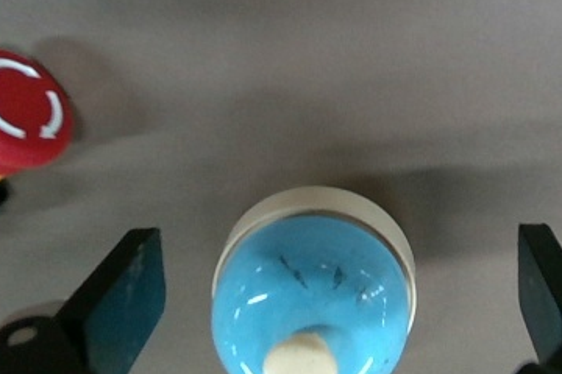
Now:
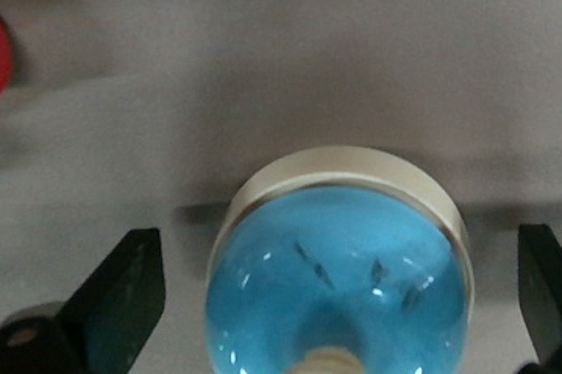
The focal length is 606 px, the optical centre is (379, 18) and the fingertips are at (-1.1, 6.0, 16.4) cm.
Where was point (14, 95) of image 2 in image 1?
[71, 149]
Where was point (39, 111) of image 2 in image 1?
[88, 161]
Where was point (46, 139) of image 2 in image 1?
[94, 182]
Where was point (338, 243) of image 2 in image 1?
[310, 257]
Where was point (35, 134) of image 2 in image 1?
[85, 178]
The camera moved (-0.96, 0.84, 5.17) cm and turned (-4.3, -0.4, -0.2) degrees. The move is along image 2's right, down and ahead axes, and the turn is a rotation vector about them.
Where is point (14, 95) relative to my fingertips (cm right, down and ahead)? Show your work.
In image 1: (71, 149)
Lens distortion: small
With the camera's turn undone = (71, 149) rotated by (4.3, 0.4, 0.2) degrees = (80, 101)
Disparity in x = 80 - 14 = 66 px
Pixels from centre = 80 - 379 = -299 px
Depth = (focal length * move right - pixels from centre * move ahead) / disparity = (606 * (-0.96) - (-299) * 5.17) / 66 = (-581.76 - (-1545.83)) / 66 = 964.07 / 66 = 14.6 cm
Right of the camera = (x - centre x) * depth / focal length = (14 - 379) * 14.6 / 606 = -8.8 cm
Down from the camera = (y - centre y) * depth / focal length = (95 - 18) * 14.6 / 606 = 1.9 cm
Offset = (right, down, depth) - fingertips = (-8.8, 1.9, 14.6) - (-1.1, 6.0, 16.4) = (-7.7, -4.1, -1.8) cm
If I closed now, would that point be between the fingertips? no
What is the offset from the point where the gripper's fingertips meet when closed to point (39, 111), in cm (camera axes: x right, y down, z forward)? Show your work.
In image 1: (88, 161)
Lens distortion: small
With the camera's turn undone = (88, 161) rotated by (4.3, 0.4, 0.2) degrees = (97, 112)
Disparity in x = 97 - 39 = 58 px
Pixels from centre = 97 - 379 = -282 px
Depth = (focal length * move right - pixels from centre * move ahead) / disparity = (606 * (-0.96) - (-282) * 5.17) / 58 = (-581.76 - (-1457.94)) / 58 = 876.18 / 58 = 15.1 cm
Right of the camera ~ -8.6 cm
Down from the camera ~ 2.4 cm
Offset = (right, down, depth) - fingertips = (-8.6, 2.4, 15.1) - (-1.1, 6.0, 16.4) = (-7.5, -3.6, -1.3) cm
If I closed now, would that point be between the fingertips? no
